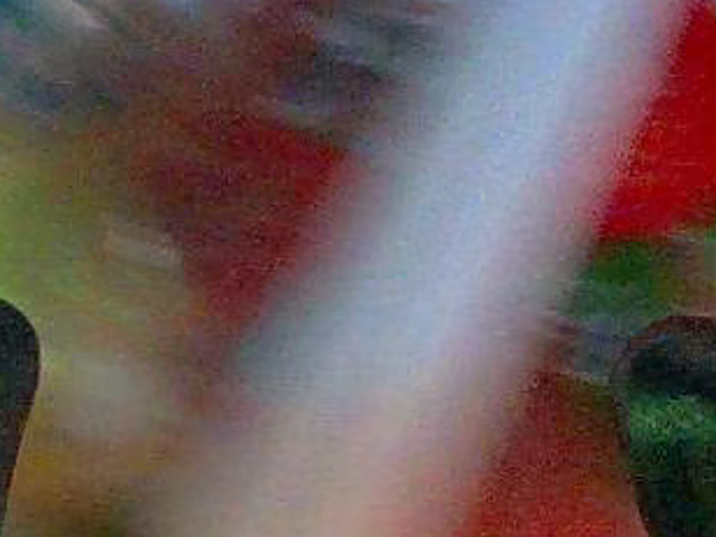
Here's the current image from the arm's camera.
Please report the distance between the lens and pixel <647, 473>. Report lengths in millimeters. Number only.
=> 100
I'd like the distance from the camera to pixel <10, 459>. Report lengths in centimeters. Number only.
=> 9.1
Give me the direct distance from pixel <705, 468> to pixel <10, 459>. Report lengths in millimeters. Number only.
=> 66
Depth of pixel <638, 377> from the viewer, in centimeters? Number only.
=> 10.1
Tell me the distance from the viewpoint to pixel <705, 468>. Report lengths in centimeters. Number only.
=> 8.8
